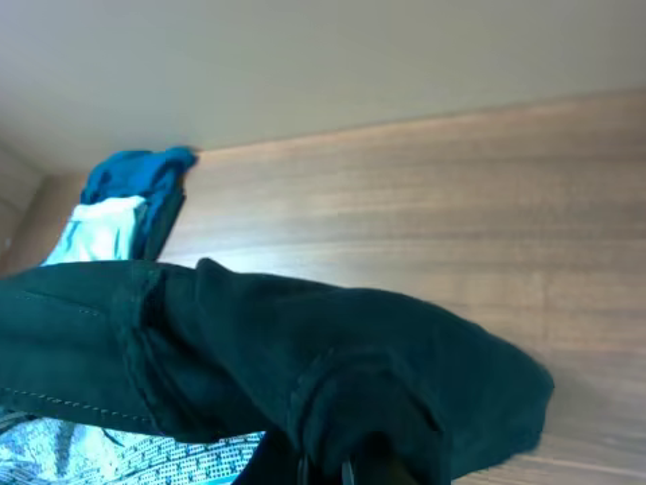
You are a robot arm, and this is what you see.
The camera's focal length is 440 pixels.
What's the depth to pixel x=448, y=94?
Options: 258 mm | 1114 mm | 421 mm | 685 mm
685 mm
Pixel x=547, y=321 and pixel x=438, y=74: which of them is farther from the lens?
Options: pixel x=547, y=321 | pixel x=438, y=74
pixel x=438, y=74
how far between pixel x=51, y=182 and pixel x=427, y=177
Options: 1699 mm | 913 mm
913 mm
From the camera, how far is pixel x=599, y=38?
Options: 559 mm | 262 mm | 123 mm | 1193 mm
559 mm
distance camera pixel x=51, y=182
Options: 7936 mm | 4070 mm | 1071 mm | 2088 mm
1071 mm
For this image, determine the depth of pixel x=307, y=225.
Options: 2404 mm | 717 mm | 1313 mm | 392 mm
717 mm
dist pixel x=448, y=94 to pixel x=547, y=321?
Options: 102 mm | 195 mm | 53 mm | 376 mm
376 mm
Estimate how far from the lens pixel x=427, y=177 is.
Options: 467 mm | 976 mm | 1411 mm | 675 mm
675 mm
